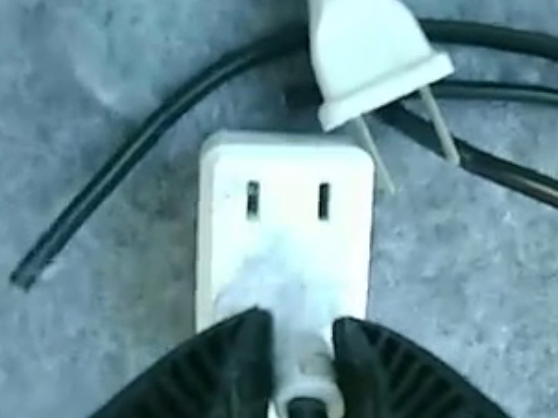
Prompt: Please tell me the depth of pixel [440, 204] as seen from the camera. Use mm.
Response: About 136 mm.

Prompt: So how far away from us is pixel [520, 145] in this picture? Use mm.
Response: About 133 mm.

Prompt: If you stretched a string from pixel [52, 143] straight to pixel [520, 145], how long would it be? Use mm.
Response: About 74 mm.

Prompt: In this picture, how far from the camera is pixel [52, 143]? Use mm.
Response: About 132 mm.

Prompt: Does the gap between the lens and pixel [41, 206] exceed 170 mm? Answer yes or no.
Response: No.

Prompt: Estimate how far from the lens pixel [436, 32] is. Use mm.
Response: About 124 mm.

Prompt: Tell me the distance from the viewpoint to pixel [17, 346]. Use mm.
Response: About 141 mm.

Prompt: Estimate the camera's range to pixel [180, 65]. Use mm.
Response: About 129 mm.

